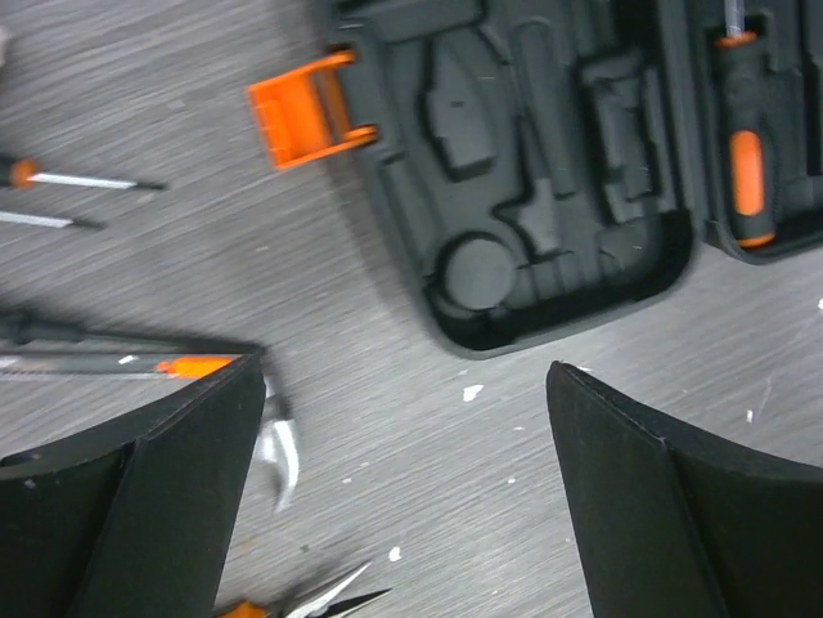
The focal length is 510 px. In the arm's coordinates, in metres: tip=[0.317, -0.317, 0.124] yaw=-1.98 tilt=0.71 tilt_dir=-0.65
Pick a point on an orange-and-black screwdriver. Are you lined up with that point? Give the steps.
Orange-and-black screwdriver: pixel (741, 52)
Where the gripper would land if lowered straight down: (364, 304)
Error right in the image: about 0.165 m
Error up in the image: about 0.117 m
Image right, in the arm's axes = (cos(yaw), sin(yaw)) = (cos(-1.98), sin(-1.98)) = (-0.398, -0.917)
Image up, in the arm's axes = (-sin(yaw), cos(yaw)) = (0.917, -0.398)
Move = error right * image right + error up * image up = 0.165 * (-0.398, -0.917) + 0.117 * (0.917, -0.398) = (0.042, -0.198) m
Goal = tip + move = (0.317, -0.317) + (0.042, -0.198) = (0.359, -0.515) m
Length of the move = sqrt(0.042^2 + (-0.198)^2) = 0.202 m
Lined up (within 0.02 m)? 0.202 >= 0.02, so no
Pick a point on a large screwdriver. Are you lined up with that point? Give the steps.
Large screwdriver: pixel (18, 173)
Where the gripper would land if lowered straight down: (364, 304)
Error right in the image: about -0.139 m
Error up in the image: about 0.060 m
Image right, in the arm's axes = (cos(yaw), sin(yaw)) = (cos(-1.98), sin(-1.98)) = (-0.398, -0.917)
Image up, in the arm's axes = (-sin(yaw), cos(yaw)) = (0.917, -0.398)
Move = error right * image right + error up * image up = -0.139 * (-0.398, -0.917) + 0.060 * (0.917, -0.398) = (0.110, 0.104) m
Goal = tip + move = (0.317, -0.317) + (0.110, 0.104) = (0.427, -0.213) m
Length of the move = sqrt(0.110^2 + 0.104^2) = 0.151 m
Lined up (within 0.02 m)? 0.151 >= 0.02, so no
